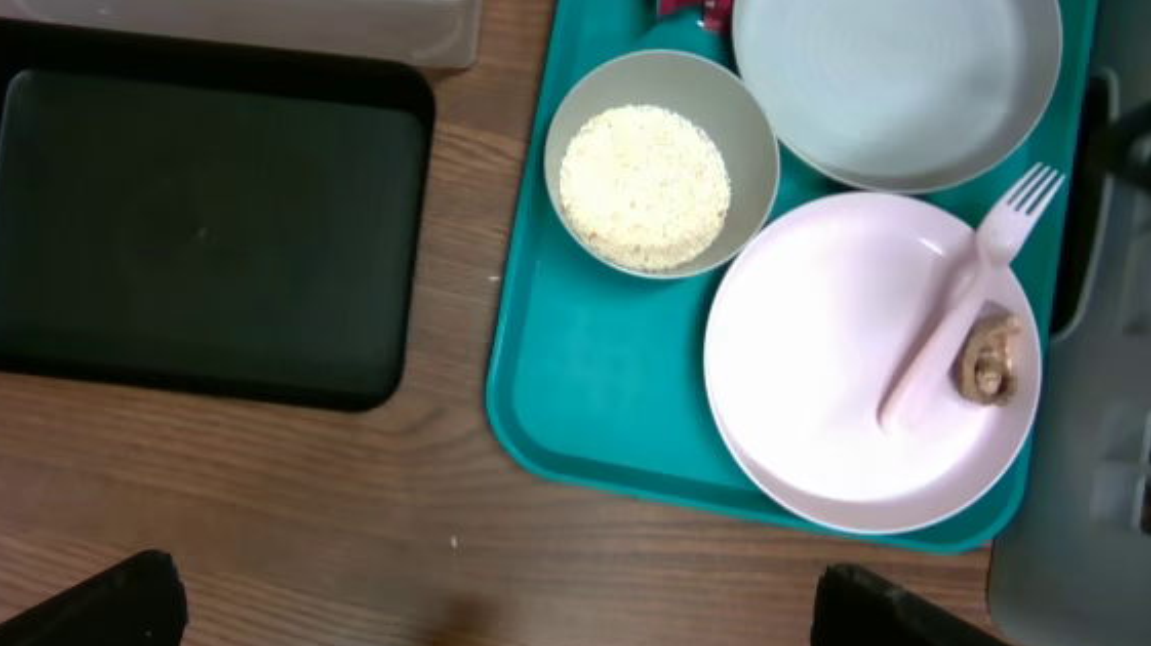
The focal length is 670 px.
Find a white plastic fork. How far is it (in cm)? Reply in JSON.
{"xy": [1012, 218], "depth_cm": 35.5}
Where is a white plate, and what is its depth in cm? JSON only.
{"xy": [834, 292], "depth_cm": 38.0}
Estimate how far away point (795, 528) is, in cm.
37.7
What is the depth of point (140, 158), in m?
0.388
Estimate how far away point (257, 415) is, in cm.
38.1
